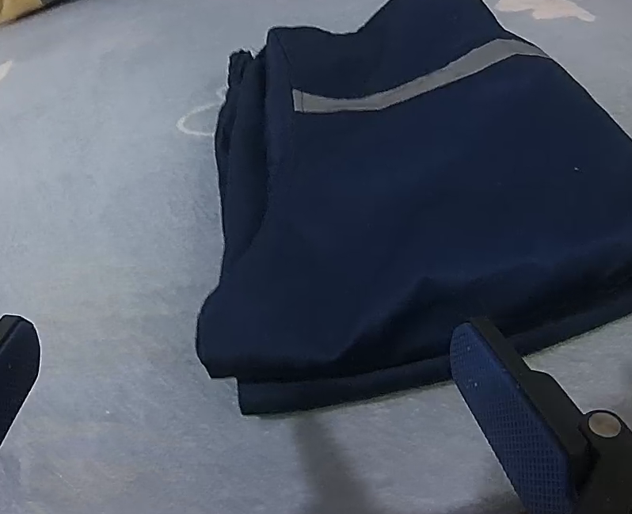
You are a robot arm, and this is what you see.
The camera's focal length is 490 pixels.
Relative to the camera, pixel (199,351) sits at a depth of 0.204 meters.
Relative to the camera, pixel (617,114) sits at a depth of 0.336 meters.
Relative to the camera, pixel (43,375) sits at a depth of 0.234 meters.
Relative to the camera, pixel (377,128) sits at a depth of 0.278 meters.
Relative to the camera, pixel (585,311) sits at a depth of 0.228 meters.
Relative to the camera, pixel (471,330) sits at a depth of 0.111 meters.
